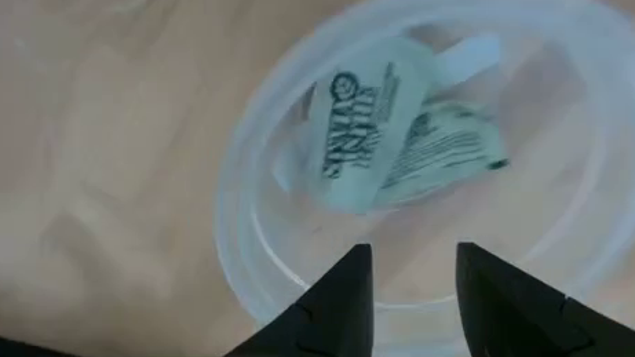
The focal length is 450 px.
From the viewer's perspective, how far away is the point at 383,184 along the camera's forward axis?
14.6 cm

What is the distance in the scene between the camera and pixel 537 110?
0.482 feet

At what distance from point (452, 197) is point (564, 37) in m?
0.067

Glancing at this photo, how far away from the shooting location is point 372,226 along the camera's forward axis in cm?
17.1

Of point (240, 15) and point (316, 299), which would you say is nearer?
point (316, 299)

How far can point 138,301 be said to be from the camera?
0.182 metres

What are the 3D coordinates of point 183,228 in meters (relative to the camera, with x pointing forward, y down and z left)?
(0.164, 0.018, 0.046)

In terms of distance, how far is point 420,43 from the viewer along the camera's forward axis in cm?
12.8

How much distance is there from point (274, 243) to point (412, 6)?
0.096 meters

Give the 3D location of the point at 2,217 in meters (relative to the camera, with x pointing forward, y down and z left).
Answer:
(0.155, 0.012, 0.101)

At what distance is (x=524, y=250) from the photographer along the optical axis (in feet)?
0.606

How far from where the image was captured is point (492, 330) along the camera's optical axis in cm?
7.9

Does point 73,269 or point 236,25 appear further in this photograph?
point 73,269

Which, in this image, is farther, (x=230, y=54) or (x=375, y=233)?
(x=375, y=233)

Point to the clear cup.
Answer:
(587, 51)

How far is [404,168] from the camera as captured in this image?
0.144 metres

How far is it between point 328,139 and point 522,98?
0.067 m

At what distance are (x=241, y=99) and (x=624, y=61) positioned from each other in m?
0.127
